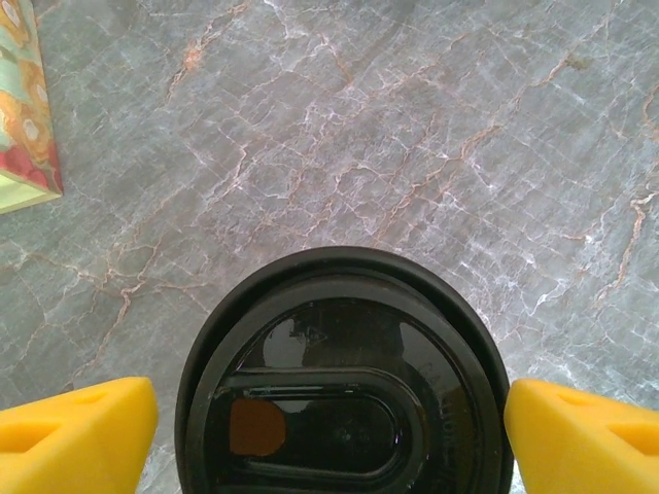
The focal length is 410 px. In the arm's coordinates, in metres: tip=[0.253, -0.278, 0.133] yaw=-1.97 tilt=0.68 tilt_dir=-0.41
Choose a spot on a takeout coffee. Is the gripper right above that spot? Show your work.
Takeout coffee: at (345, 341)
Where the gripper would land: (329, 397)
Gap right in the image ≈ 0.003 m
Gap up in the image ≈ 0.012 m
Image right, in the arm's axes = (cos(yaw), sin(yaw)) = (cos(-1.97), sin(-1.97)) = (-0.389, -0.921)
Image up, in the arm's axes = (-sin(yaw), cos(yaw)) = (0.921, -0.389)
Move = gap right · image right + gap up · image up = 0.003 · (-0.389, -0.921) + 0.012 · (0.921, -0.389) = (0.010, -0.007) m
Goal = tip + move = (0.253, -0.278) + (0.010, -0.007) = (0.263, -0.285) m
Distance to move = √(0.010² + (-0.007)²) = 0.012 m
Lined up (within 0.02 m)? 0.012 < 0.02, so yes
